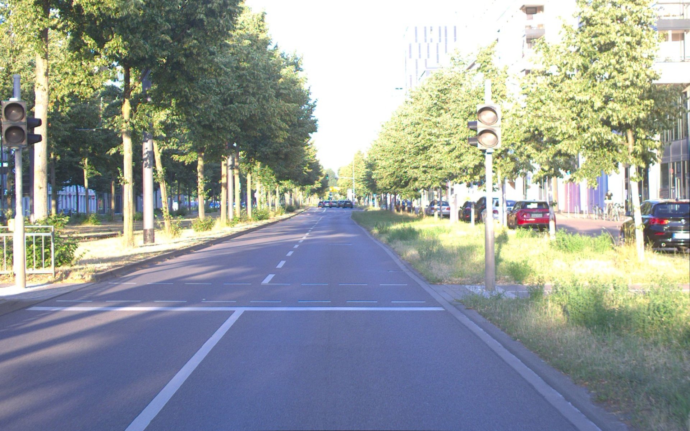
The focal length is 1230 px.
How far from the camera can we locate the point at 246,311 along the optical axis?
56.0ft

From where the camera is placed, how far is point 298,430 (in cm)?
820

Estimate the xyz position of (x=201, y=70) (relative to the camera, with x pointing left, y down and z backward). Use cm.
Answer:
(386, -381, -3368)

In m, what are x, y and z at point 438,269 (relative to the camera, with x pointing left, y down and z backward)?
(-1.98, 1.20, -25.56)

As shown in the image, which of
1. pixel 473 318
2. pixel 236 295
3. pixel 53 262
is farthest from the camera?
pixel 53 262

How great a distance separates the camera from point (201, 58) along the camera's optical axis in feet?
112

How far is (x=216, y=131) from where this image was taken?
52.6 metres

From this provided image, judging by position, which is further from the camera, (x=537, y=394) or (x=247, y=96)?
(x=247, y=96)

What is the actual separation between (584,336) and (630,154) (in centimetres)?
1229

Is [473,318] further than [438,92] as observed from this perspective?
No

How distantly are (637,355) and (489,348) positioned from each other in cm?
202

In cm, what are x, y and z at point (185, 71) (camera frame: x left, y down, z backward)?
(442, -391, -3464)

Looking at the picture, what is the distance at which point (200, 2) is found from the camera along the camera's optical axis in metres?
32.8

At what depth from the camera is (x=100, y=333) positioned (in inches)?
558

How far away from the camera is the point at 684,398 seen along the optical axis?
8.36 metres

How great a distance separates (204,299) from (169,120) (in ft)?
80.0

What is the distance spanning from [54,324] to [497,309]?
581cm

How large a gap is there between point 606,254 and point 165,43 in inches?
497

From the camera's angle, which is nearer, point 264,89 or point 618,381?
point 618,381

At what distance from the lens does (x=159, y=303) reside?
1848 cm

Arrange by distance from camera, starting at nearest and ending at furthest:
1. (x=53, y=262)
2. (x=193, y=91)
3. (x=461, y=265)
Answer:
(x=53, y=262), (x=461, y=265), (x=193, y=91)

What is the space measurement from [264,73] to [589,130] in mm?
29986

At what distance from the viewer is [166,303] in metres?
18.4
